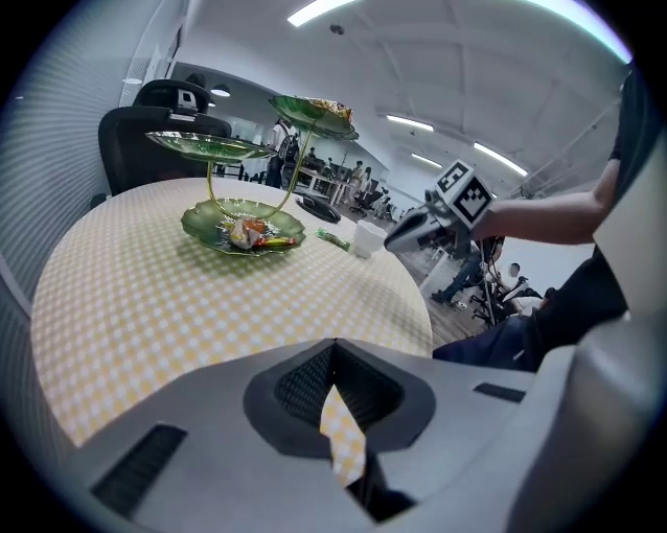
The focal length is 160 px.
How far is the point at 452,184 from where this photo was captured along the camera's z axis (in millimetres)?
185

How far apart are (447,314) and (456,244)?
2675mm

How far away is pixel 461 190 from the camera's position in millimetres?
169

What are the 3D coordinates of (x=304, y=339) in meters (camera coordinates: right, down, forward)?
(-0.038, 0.097, 0.197)

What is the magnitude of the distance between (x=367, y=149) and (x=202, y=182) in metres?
5.589

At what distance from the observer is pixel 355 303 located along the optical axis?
29.4cm

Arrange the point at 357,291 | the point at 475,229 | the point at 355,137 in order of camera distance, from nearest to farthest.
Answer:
the point at 475,229 < the point at 355,137 < the point at 357,291

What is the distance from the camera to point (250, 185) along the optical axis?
2.170 feet

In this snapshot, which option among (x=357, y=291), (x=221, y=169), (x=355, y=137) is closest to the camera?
(x=355, y=137)

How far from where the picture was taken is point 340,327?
23.5 cm

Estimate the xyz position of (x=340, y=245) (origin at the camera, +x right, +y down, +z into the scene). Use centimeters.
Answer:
(2.0, -6.4, 46.4)

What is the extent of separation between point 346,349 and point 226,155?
0.810 feet

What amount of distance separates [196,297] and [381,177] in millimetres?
6572

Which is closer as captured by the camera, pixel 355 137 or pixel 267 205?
pixel 355 137

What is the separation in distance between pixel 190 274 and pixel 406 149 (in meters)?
6.911

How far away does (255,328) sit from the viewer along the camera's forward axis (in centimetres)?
18.1

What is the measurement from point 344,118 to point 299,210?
456 millimetres

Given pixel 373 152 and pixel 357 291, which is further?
pixel 373 152

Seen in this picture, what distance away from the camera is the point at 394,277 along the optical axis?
452 millimetres

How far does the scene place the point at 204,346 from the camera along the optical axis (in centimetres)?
13.5

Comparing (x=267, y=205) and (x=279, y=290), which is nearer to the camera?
(x=279, y=290)

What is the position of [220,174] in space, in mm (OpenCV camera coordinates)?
(-2316, -1883, 2512)

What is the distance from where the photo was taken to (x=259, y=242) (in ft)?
0.909
